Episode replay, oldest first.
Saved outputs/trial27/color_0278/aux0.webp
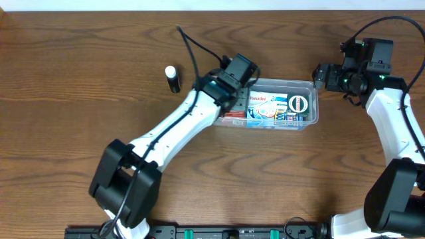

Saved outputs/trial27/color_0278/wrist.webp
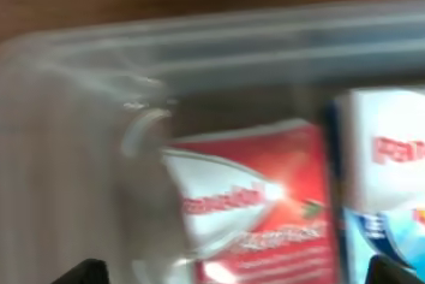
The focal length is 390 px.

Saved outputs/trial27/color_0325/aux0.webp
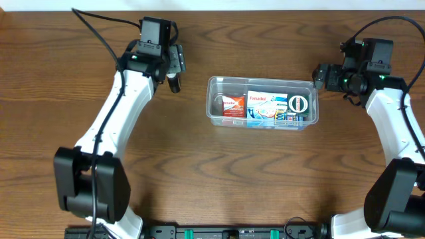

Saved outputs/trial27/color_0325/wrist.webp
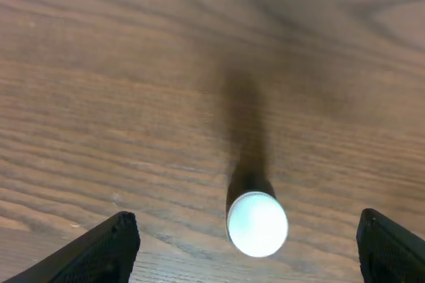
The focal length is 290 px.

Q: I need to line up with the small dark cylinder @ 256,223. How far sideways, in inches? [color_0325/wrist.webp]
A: Right by 0.3 inches
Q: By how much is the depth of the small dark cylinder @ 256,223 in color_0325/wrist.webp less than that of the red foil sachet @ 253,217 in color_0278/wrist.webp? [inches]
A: 1.0 inches
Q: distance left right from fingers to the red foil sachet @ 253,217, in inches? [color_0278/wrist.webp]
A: Right by 0.5 inches
